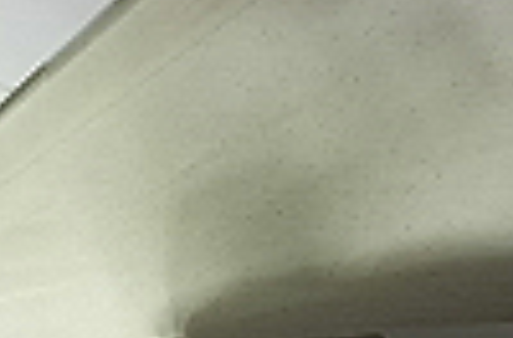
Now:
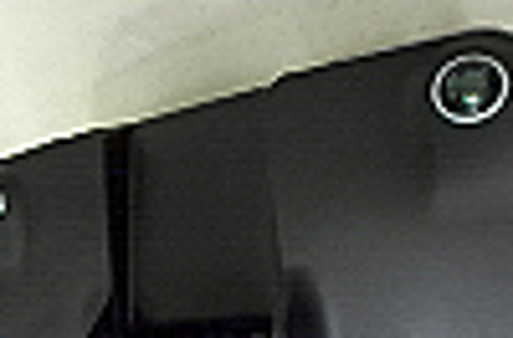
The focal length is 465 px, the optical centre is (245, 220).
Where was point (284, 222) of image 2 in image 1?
out of view
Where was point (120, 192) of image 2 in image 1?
out of view
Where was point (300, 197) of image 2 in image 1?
out of view
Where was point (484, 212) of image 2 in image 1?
out of view
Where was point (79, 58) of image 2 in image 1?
[150, 236]
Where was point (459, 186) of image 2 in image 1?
out of view
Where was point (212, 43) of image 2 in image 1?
[278, 226]
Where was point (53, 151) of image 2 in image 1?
out of view
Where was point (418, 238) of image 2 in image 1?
out of view
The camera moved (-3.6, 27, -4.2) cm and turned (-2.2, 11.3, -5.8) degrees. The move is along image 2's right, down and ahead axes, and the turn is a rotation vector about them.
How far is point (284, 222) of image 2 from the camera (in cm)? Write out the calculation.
Match in image 1: out of view, so can't triangulate
Depth ≈ 41.3 cm
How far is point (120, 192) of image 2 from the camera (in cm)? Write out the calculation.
Match in image 1: out of view, so can't triangulate
Depth ≈ 52.8 cm
